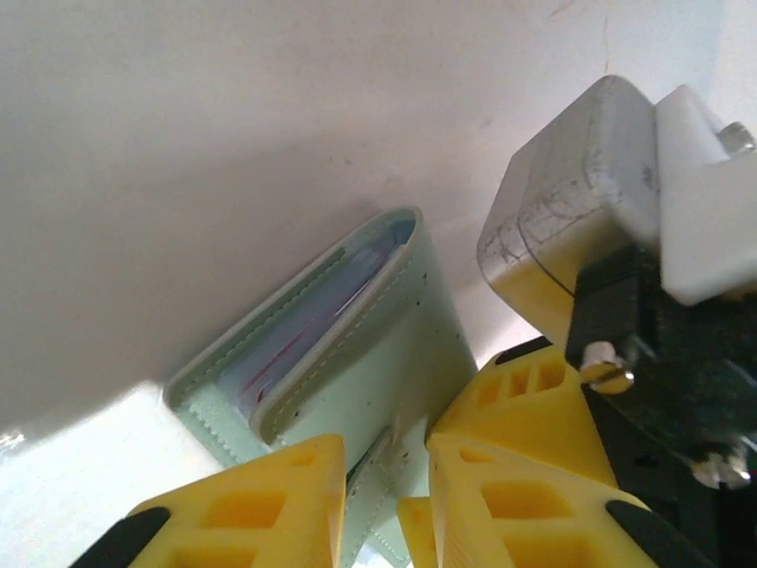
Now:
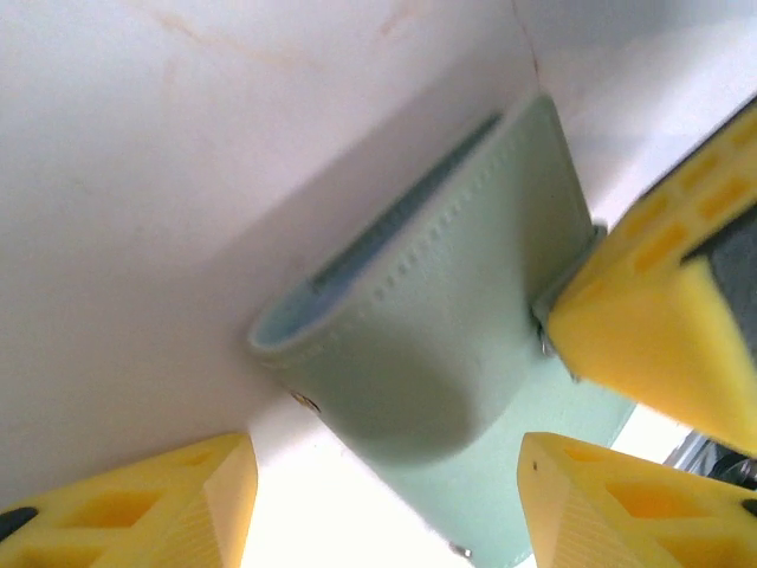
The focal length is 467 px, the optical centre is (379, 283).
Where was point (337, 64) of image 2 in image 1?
[534, 23]
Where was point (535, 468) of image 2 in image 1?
on the gripper
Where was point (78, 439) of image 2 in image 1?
[384, 171]
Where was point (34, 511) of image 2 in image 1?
on the gripper
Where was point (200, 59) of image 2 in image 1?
out of view
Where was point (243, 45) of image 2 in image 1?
out of view
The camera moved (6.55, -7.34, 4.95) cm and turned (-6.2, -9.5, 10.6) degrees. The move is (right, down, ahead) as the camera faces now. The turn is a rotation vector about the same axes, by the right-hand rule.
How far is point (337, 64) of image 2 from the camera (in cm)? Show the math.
In image 1: (534, 23)
Lens distortion: small
Without the rotation = (534, 23) rotated by (6.2, 9.5, -10.6) degrees = (577, -105)
Parallax in x = 577 − 337 = 240 px
Pixels from centre = 577 − 379 = 198 px
Depth = (focal length × move right − pixels from centre × move ahead) / parallax = (467 × 6.55 − 198 × 4.95) / 240 = (3058.85 − 980.1) / 240 = 2078.75 / 240 = 8.7 cm
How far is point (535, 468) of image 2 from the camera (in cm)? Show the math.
In image 1: it moves with the camera, so can't triangulate
Depth by eye ≈ 8.5 cm
